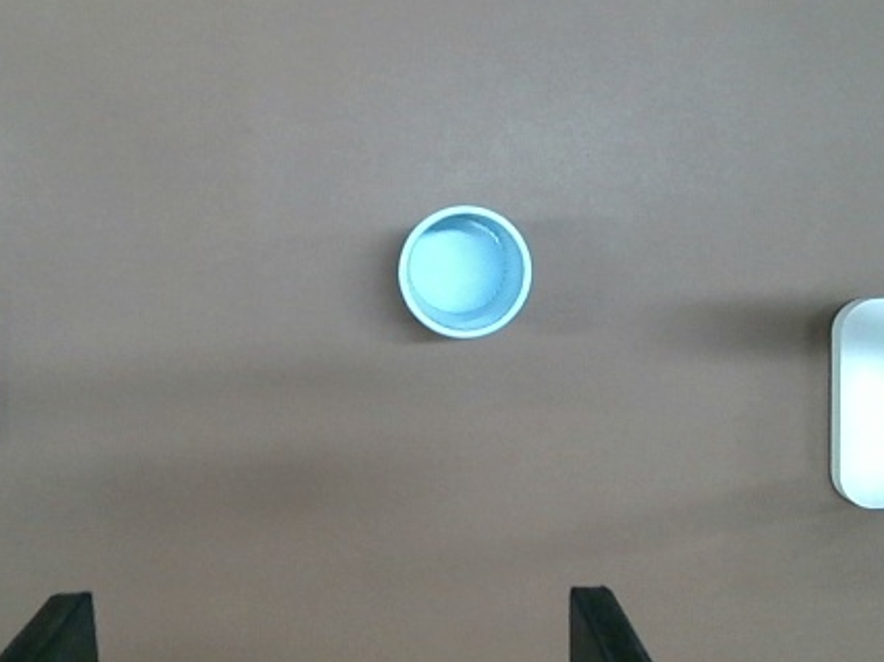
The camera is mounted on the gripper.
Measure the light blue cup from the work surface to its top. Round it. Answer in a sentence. I'd say 3in.
